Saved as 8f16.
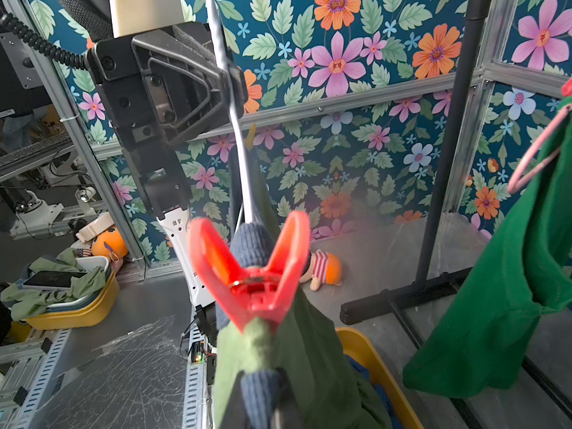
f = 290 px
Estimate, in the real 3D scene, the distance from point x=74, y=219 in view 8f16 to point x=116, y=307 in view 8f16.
~59.2 centimetres
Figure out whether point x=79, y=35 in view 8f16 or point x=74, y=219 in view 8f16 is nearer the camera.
point x=79, y=35 in view 8f16
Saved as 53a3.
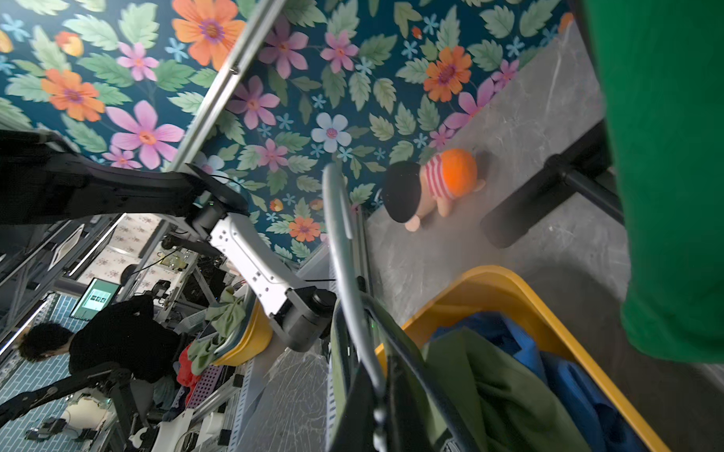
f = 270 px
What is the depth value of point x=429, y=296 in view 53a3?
~41.8 centimetres
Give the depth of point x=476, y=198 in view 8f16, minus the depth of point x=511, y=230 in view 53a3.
57.7 centimetres
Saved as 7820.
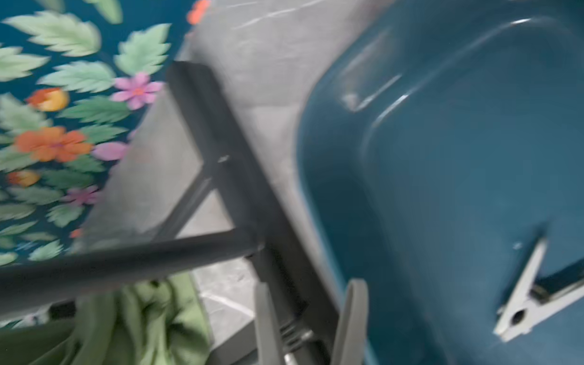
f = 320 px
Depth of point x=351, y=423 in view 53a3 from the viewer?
~6.6 centimetres
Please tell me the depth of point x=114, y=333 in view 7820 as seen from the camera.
~36.6 centimetres
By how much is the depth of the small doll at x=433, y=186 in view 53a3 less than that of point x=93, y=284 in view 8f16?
25.8 centimetres
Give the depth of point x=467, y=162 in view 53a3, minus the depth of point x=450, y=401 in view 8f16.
-13.9 centimetres
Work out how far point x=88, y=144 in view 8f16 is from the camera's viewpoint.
~67.4 centimetres
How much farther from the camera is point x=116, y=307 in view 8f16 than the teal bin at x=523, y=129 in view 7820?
61.4 centimetres
